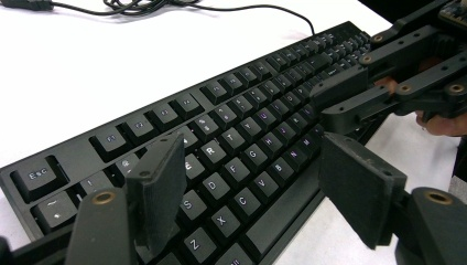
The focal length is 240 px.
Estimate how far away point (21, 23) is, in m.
0.197
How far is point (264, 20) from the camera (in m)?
0.323
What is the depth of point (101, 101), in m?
0.179
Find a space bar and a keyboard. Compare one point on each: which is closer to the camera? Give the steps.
Space bar: pixel (264, 233), depth ≈ 14.1 cm
Keyboard: pixel (243, 116), depth ≈ 18.6 cm
Comparison: 14.1 < 18.6
Closer: space bar
